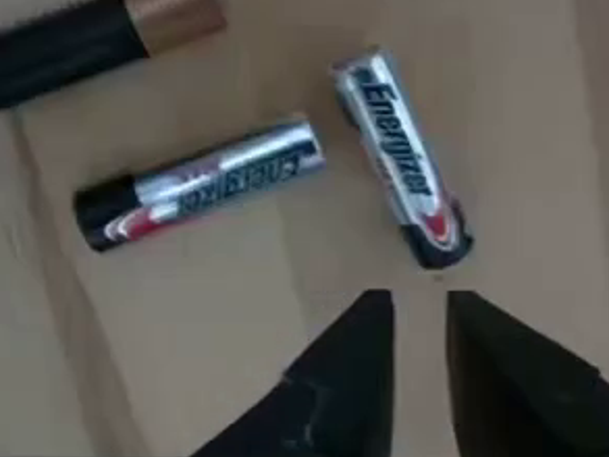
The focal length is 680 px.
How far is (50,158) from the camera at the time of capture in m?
0.139

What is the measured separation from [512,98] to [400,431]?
89 millimetres

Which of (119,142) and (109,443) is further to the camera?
(109,443)

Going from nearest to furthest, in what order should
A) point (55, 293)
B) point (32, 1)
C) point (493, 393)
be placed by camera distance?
point (493, 393), point (32, 1), point (55, 293)

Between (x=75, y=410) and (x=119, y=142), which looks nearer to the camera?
(x=119, y=142)

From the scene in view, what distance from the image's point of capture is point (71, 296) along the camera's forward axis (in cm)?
15.1

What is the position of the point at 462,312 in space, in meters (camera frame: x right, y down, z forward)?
(0.022, 0.012, 0.094)

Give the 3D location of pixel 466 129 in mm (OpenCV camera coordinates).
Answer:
(36, -22, 147)

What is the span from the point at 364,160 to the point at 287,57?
0.028m

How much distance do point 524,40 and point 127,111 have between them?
8.4 cm

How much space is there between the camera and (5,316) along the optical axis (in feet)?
0.496

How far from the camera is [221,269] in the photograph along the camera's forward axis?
0.500 feet

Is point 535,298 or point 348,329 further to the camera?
point 535,298

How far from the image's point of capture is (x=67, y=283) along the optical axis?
150 millimetres

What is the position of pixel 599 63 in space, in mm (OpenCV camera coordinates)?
(66, -37, 144)

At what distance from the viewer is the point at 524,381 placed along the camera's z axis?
0.235ft

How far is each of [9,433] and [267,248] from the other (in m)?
0.074

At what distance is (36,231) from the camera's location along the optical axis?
14.4cm

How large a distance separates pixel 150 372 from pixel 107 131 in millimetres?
57

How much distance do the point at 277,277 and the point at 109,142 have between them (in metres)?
0.047

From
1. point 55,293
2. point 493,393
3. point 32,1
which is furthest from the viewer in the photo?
point 55,293

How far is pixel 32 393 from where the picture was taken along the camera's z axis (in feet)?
0.521

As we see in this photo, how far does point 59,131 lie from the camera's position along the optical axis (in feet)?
0.450
